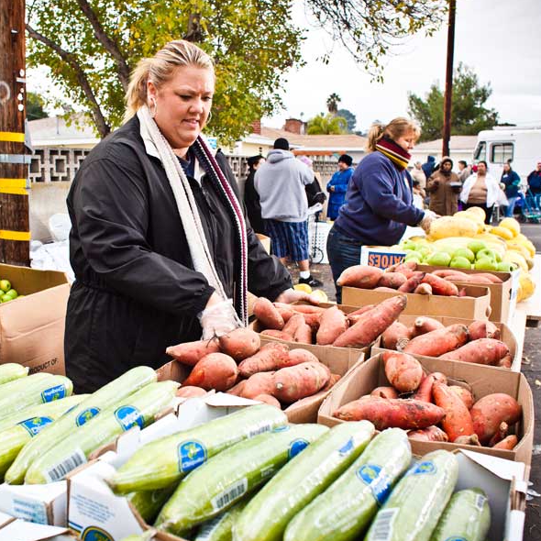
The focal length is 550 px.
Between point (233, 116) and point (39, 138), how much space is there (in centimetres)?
2871

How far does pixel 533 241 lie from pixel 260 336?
49.3ft

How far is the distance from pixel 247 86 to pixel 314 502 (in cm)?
934

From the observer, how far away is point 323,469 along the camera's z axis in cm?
111

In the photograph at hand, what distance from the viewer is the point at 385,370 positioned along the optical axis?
2.04 meters

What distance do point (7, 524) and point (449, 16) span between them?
1715 cm

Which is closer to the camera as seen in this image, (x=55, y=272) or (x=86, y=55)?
(x=55, y=272)

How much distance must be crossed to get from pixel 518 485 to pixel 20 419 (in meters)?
1.19

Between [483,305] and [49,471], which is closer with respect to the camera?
[49,471]

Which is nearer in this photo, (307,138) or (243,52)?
(243,52)

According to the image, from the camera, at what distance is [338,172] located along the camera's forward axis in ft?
41.5

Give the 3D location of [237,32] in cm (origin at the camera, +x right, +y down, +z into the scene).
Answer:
(-55, -393, 906)

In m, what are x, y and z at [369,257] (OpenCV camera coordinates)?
(0.79, -0.11, 4.37)

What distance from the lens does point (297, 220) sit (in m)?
8.83

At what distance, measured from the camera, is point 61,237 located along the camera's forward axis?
650 cm

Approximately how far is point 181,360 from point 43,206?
18.4 feet

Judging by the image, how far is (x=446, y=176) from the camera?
12825 mm

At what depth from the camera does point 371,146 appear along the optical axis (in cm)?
483

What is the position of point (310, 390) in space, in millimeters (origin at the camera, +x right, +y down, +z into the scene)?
(131, 392, 1801)

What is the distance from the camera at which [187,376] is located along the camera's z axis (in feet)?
6.54

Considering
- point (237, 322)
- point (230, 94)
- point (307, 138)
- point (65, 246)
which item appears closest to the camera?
point (237, 322)

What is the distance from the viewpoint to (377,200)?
441cm

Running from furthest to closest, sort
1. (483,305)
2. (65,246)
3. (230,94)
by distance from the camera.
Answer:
(230,94) > (65,246) > (483,305)
